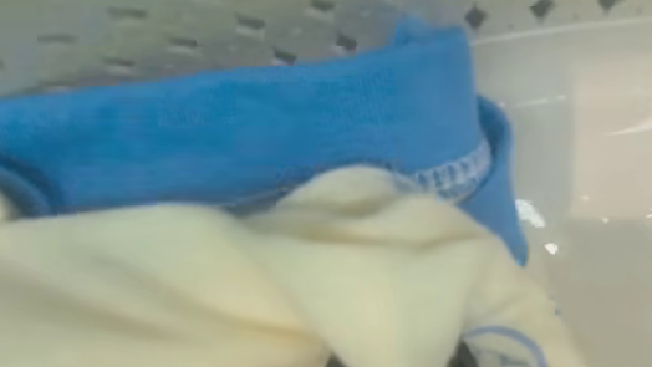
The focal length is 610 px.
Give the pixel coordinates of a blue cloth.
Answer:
(248, 117)

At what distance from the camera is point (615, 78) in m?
0.13

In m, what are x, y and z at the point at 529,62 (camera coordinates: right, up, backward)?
(0.045, 0.026, -0.135)

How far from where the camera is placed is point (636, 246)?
0.14m

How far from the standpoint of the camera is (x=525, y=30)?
133 mm

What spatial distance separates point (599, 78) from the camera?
133mm

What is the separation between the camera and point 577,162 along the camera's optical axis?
0.14m

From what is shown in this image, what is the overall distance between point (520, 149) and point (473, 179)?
2.7cm

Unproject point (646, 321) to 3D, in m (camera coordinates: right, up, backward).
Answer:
(0.077, -0.033, -0.135)

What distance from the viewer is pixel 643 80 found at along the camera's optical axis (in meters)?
0.13

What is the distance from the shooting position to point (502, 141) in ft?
0.40

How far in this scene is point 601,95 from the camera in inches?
5.25

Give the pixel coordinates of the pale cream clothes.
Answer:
(98, 341)
